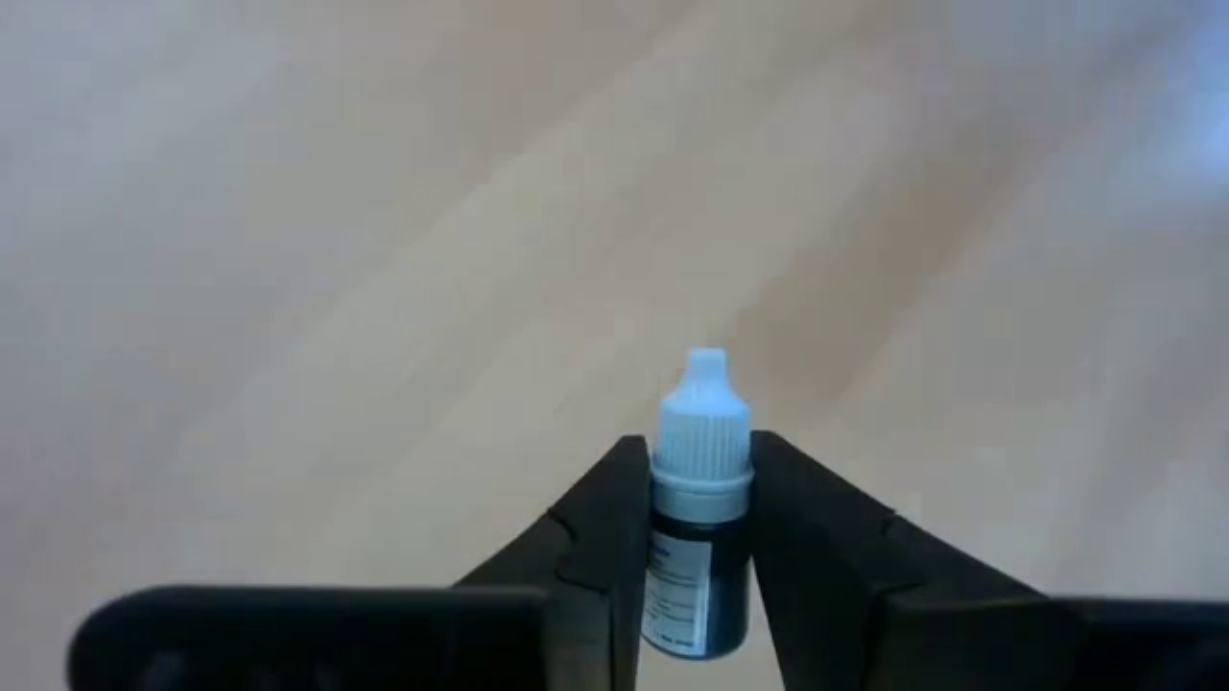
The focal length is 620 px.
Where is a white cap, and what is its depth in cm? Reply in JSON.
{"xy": [701, 457], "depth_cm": 9.3}
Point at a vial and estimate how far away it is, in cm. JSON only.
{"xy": [694, 622], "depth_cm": 9.4}
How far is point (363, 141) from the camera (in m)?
0.201
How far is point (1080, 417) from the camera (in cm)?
23.6
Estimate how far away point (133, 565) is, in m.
0.164
